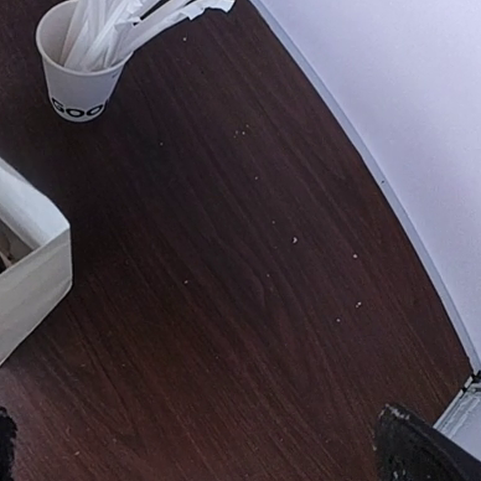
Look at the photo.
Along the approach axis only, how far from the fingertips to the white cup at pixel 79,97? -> 32.0 centimeters
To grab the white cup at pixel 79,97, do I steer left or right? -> left
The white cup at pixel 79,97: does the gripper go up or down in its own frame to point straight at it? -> up
